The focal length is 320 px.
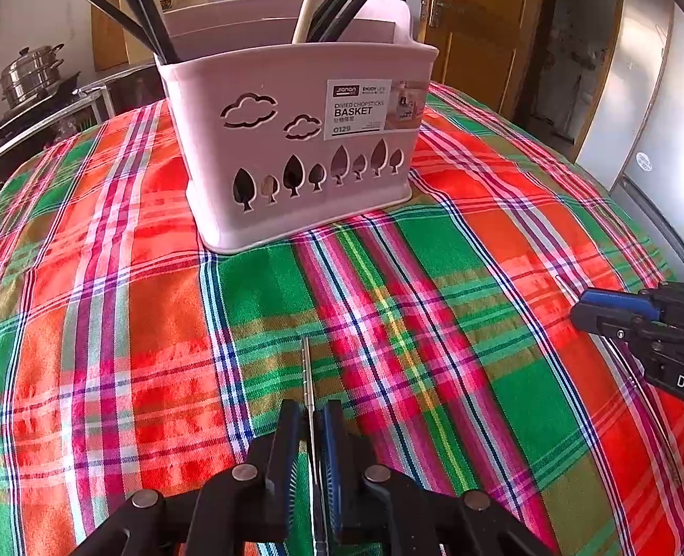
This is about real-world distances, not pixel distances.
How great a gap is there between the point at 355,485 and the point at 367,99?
6.65 inches

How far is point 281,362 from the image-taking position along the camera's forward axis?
133 mm

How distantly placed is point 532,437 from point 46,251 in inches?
13.01

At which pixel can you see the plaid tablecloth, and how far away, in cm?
[108,326], 13.3 cm

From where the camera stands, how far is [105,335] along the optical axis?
0.130 m

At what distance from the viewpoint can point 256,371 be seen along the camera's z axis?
130 mm

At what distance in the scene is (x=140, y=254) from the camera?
0.544 ft

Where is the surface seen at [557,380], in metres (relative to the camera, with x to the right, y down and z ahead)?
(0.116, 0.049, 0.138)

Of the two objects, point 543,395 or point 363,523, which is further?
point 543,395

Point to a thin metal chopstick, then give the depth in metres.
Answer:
(307, 369), 0.132 metres

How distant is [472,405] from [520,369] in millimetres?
36

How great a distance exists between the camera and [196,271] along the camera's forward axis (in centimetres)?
16.1

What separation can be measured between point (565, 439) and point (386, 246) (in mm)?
144

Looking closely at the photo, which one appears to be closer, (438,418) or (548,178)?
(438,418)

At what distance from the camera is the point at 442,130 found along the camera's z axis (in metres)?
0.326

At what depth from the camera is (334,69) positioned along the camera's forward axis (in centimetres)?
13.1

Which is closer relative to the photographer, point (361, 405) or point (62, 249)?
point (361, 405)

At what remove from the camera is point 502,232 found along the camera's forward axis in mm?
208

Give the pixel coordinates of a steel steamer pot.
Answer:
[32, 74]

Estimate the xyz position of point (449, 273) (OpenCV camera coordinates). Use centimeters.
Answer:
(6.1, -0.4, 17.7)

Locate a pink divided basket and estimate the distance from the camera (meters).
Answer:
(297, 132), 0.149 meters
